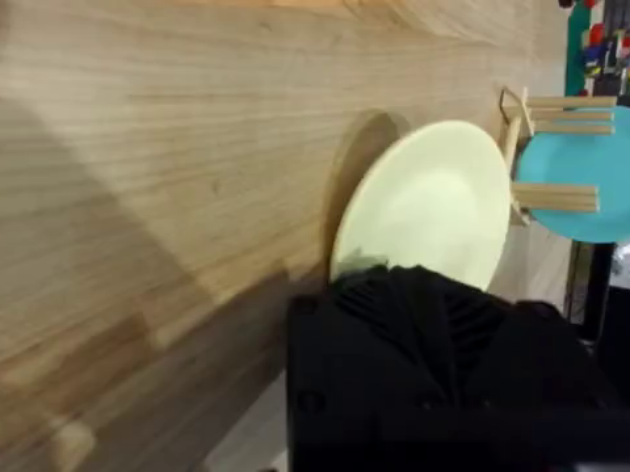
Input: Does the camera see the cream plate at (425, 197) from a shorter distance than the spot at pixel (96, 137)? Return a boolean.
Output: False
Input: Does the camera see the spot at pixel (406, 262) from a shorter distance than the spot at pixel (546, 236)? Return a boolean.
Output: True
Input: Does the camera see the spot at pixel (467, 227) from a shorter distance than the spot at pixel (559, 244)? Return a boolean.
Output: True
